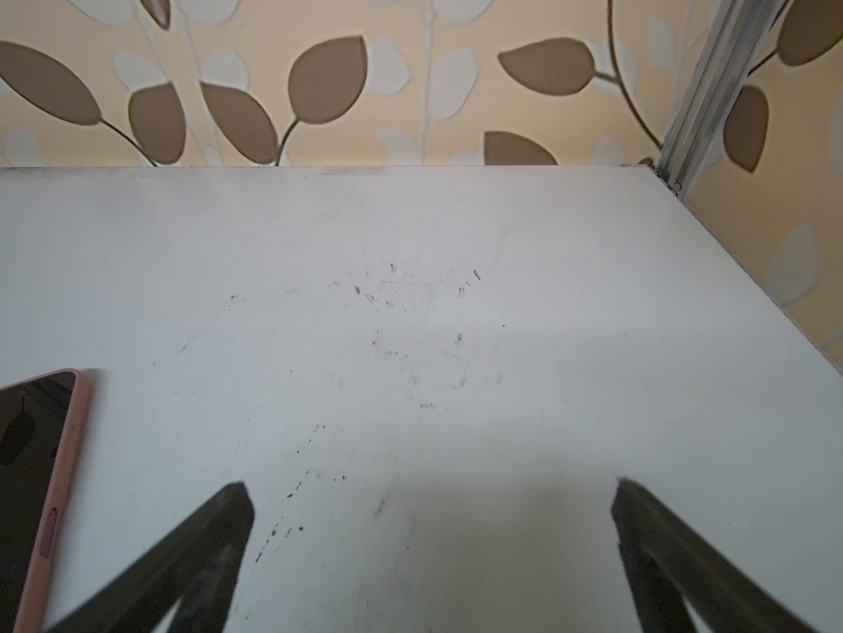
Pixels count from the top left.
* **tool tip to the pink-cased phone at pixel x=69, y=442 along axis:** 8.4 centimeters
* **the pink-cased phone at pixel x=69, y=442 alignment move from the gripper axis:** left: 19.9 centimeters, then down: 7.0 centimeters
